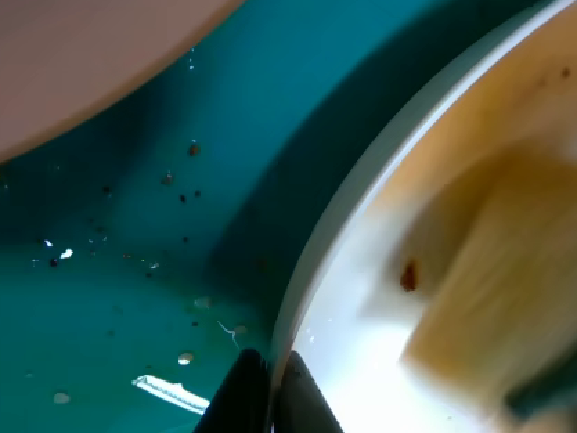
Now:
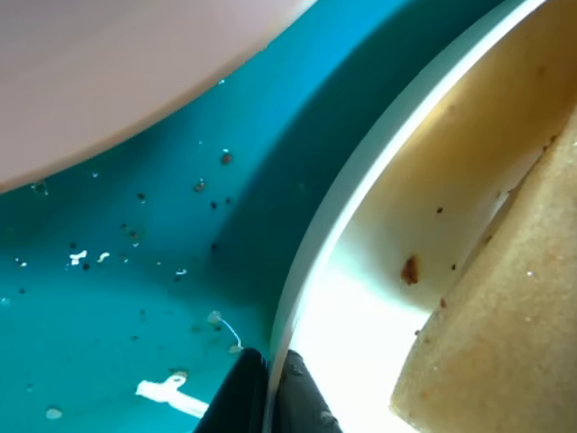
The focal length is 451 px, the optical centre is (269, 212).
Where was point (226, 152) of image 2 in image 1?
[193, 143]
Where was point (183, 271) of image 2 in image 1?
[155, 266]
